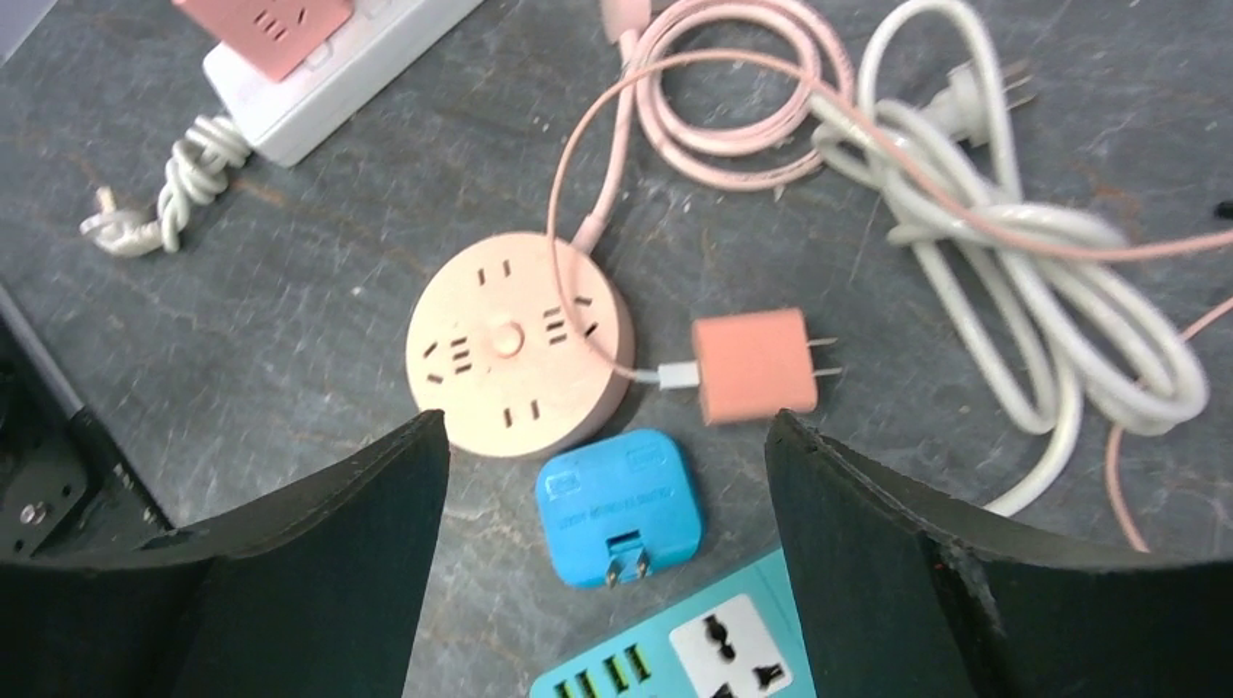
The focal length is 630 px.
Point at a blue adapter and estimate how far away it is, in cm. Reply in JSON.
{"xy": [614, 487], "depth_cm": 26.1}
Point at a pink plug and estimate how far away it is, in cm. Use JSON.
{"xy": [271, 29], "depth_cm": 31.5}
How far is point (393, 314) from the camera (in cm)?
32.6
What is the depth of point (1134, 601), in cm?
4.6
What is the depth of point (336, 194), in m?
0.352
